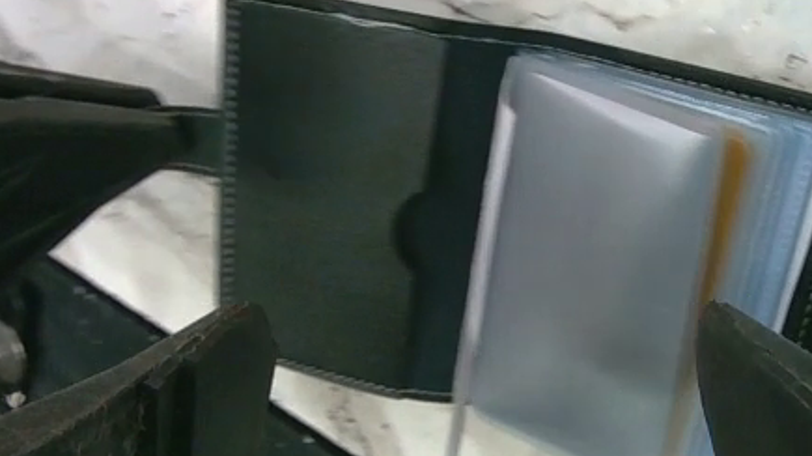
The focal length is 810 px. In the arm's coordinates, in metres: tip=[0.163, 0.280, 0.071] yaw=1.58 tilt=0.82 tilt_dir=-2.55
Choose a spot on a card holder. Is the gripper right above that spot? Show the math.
Card holder: pixel (363, 85)
Spot straight below the gripper: (577, 268)
Gap right in the picture ≈ -0.053 m
Gap up in the picture ≈ 0.040 m
Picture right, in the arm's axes = (cos(yaw), sin(yaw)) = (cos(1.58), sin(1.58)) = (-0.009, 1.000)
Picture up, in the arm's axes = (-sin(yaw), cos(yaw)) = (-1.000, -0.009)
Move = gap right · picture right + gap up · picture up = -0.053 · (-0.009, 1.000) + 0.040 · (-1.000, -0.009) = (-0.040, -0.053) m
New position = tip + move = (0.163, 0.280) + (-0.040, -0.053) = (0.123, 0.227) m
Length of the move = √((-0.040)² + (-0.053)²) = 0.066 m
Lined up (within 0.02 m)? 0.066 ≥ 0.02, so no
